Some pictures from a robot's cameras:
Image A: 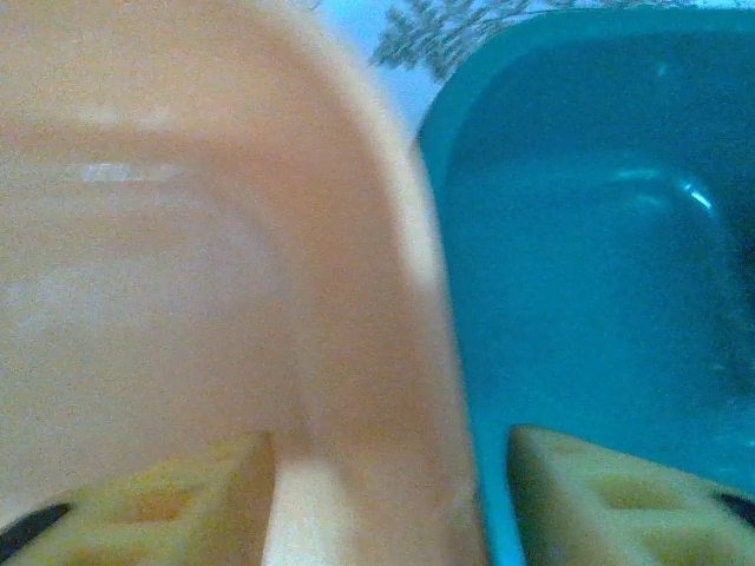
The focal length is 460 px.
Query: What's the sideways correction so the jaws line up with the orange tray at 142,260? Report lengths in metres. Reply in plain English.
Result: To be in line with the orange tray at 142,260, the fingertips should slide 0.064 metres to the left.
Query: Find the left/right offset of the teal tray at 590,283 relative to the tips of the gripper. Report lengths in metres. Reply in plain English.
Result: The arm's lateral step to align the jaws with the teal tray at 590,283 is 0.068 metres to the right.
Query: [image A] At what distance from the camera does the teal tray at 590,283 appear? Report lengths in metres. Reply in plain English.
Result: The camera sees the teal tray at 590,283 at a depth of 0.154 metres.
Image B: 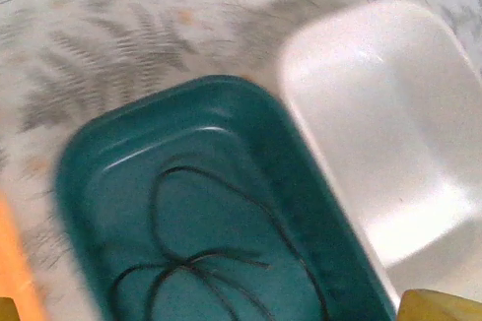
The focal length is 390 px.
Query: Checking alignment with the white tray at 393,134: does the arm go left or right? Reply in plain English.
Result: To bring the tool in line with the white tray at 393,134, nudge it right.
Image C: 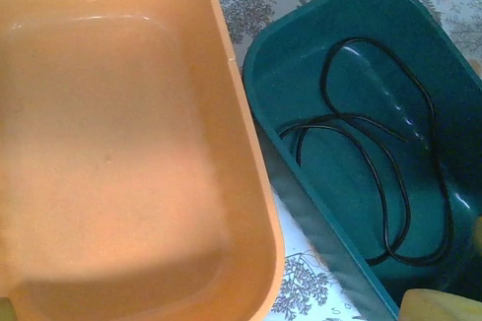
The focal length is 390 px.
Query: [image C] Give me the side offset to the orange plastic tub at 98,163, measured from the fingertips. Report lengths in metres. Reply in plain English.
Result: I need to move sideways to line up with the orange plastic tub at 98,163, and the move is 0.071 metres to the left.
